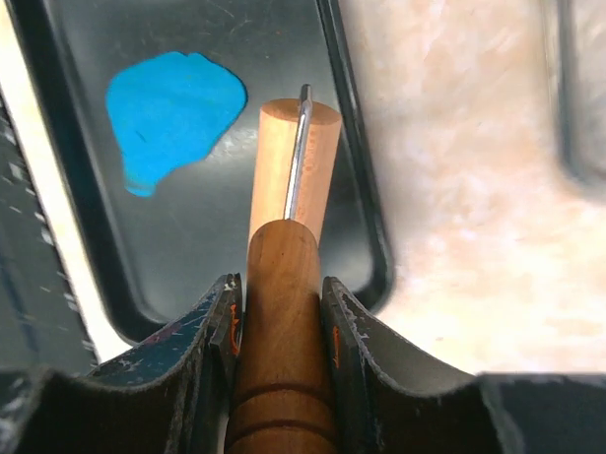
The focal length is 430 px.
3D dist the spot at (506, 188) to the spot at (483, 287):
7.3 cm
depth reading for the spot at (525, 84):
28.2 cm
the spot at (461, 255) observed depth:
31.1 cm
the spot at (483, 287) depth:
31.2 cm
